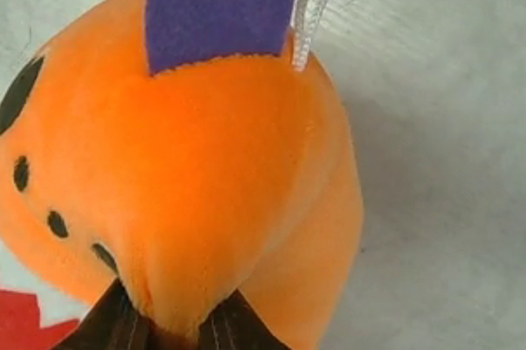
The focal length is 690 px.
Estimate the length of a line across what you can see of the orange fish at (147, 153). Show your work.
Actual span ≈ 8.7 cm
Edge pixels: (7, 91), (356, 245)
Span in pixels = √((356 - 7)² + (245 - 91)²) = 381 px
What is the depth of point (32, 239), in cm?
14.9
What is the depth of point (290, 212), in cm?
12.7
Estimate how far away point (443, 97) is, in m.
0.262
